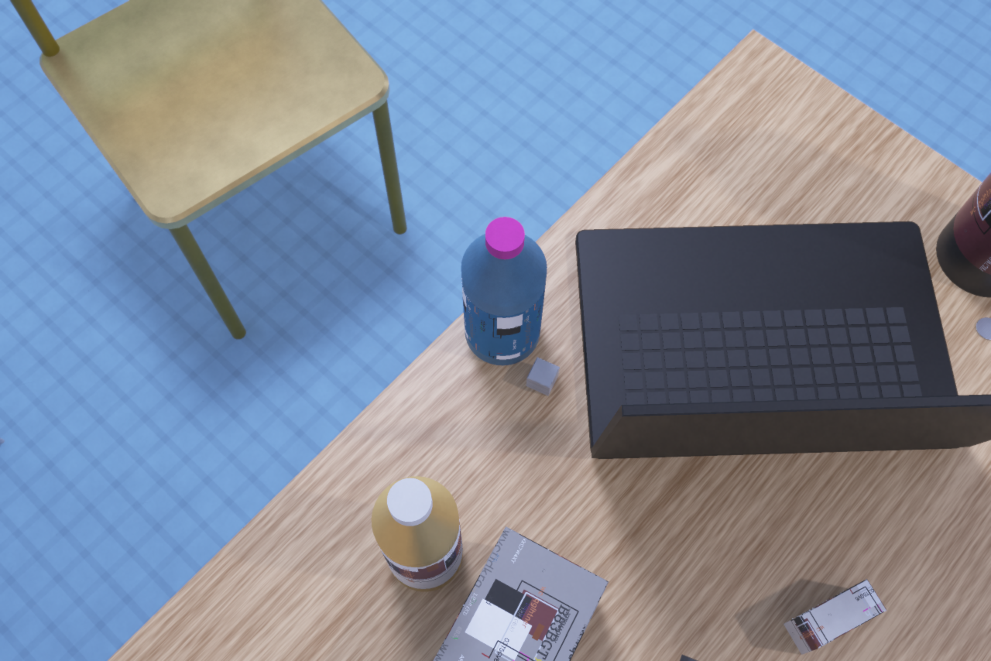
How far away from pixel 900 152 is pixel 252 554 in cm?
73.3

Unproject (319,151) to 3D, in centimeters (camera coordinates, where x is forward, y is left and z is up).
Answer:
(210.3, 36.9, 37.5)

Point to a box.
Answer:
[834, 617]

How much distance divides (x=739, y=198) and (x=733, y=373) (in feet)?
0.629

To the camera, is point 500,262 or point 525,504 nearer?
point 500,262

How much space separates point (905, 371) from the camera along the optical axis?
90.2 cm

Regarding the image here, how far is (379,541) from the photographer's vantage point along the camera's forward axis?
2.362 feet

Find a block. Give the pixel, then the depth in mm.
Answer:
(543, 376), 888 mm

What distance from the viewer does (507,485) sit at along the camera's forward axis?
0.871 meters

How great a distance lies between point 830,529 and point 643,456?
169 millimetres

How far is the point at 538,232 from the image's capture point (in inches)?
79.84

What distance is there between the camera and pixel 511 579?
0.756 m

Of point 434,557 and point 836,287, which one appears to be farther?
point 836,287

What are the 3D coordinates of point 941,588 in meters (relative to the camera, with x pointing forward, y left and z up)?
(0.838, -0.371, -0.215)

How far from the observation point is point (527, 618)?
2.442 ft

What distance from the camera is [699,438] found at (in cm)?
78.2

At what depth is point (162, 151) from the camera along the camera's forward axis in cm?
155.8

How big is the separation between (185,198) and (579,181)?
33.66 inches

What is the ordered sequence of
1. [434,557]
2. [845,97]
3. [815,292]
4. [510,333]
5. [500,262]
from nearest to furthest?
1. [434,557]
2. [500,262]
3. [510,333]
4. [815,292]
5. [845,97]
